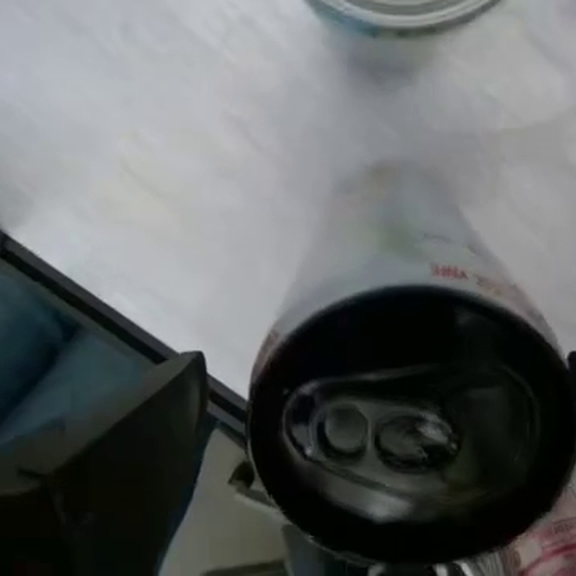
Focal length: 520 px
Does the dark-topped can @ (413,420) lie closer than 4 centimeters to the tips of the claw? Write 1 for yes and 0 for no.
1
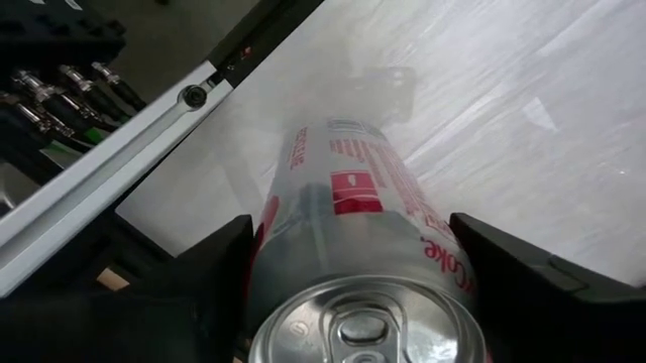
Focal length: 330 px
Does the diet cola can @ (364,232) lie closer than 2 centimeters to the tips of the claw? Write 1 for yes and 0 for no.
0
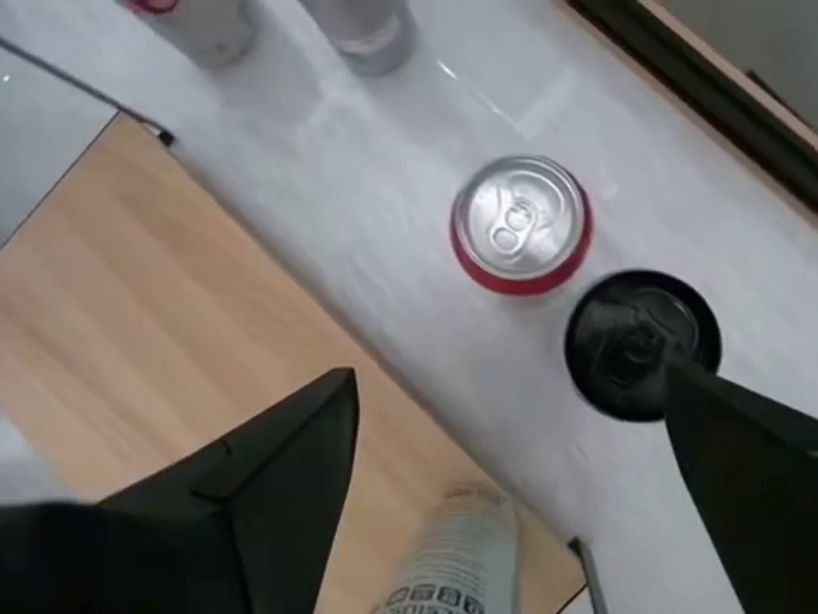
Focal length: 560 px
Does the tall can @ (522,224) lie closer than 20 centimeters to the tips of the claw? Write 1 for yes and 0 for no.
1
